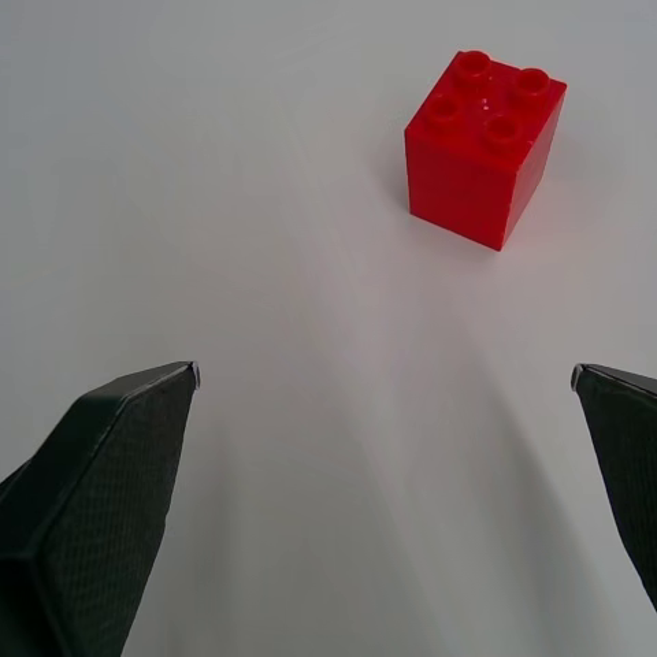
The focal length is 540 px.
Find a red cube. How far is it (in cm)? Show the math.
Position in the image: (483, 129)
Opposite edges: (442, 226), (512, 66)
Size in pixels = sqrt((512 - 442)**2 + (226 - 66)**2) = 175 px
True size ~ 4.6 cm
Distance from the camera = focal length * true size / size in pixels = 540 * 4.6 / 175 = 14.2 cm
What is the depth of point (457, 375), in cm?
14.1
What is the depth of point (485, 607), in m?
0.117
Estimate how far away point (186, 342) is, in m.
0.156
